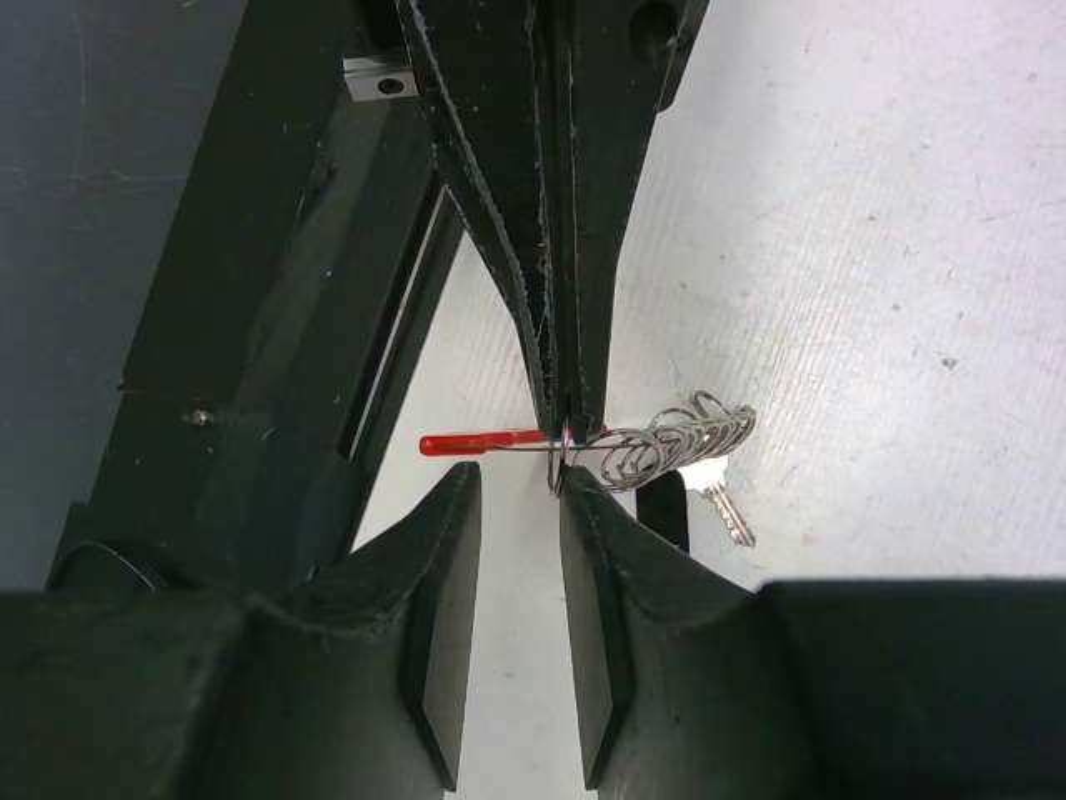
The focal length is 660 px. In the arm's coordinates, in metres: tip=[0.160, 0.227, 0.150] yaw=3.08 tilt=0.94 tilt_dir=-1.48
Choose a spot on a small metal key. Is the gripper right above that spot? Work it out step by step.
Small metal key: at (705, 475)
Going straight down, the gripper lands at: (588, 457)
Gap right in the image ≈ 0.052 m
Gap up in the image ≈ -0.007 m
Image right, in the arm's axes = (cos(yaw), sin(yaw)) = (cos(3.08), sin(3.08)) = (-0.998, 0.062)
Image up, in the arm's axes = (-sin(yaw), cos(yaw)) = (-0.062, -0.998)
Move = gap right × image right + gap up × image up = 0.052 × (-0.998, 0.062) + (-0.007) × (-0.062, -0.998) = (-0.051, 0.010) m
New position = tip + move = (0.160, 0.227) + (-0.051, 0.010) = (0.109, 0.237) m
Distance to move = √((-0.051)² + 0.010²) = 0.052 m
Lined up (within 0.02 m)? 0.052 ≥ 0.02, so no
